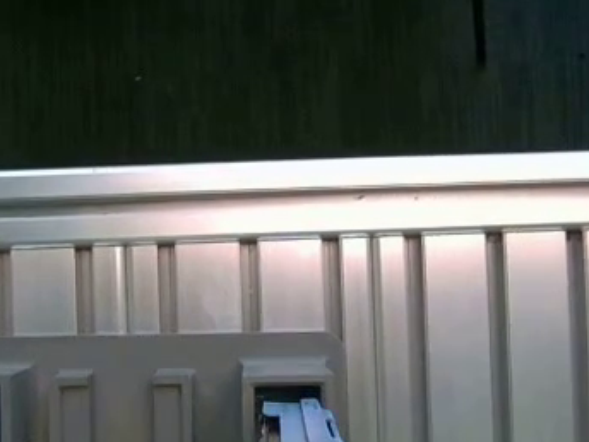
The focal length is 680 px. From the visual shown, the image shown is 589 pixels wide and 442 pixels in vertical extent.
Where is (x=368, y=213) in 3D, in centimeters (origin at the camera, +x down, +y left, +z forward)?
(-0.3, -3.6, 33.1)

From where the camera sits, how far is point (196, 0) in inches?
45.94

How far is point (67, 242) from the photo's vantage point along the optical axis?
32.1 centimetres

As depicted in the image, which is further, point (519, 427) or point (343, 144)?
point (343, 144)

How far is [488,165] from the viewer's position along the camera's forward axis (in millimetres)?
335

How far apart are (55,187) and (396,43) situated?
948mm

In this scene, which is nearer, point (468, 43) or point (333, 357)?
point (333, 357)

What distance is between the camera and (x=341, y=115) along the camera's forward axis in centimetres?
116.5

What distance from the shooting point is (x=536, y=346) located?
32.9 cm

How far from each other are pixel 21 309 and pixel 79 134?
2.874ft

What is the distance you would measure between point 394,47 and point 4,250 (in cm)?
96.2

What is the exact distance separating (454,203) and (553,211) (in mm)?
49

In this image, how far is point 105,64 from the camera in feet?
3.777

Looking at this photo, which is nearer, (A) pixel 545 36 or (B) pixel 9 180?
(B) pixel 9 180

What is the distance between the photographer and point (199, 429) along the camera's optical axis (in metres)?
0.308

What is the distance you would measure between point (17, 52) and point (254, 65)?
400mm

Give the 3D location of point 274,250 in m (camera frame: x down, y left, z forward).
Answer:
(0.015, 0.010, 0.326)

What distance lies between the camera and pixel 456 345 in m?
0.328

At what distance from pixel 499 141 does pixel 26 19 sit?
2.721ft

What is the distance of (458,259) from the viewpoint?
0.331 metres

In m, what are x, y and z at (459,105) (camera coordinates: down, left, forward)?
(-0.196, -0.281, 1.179)
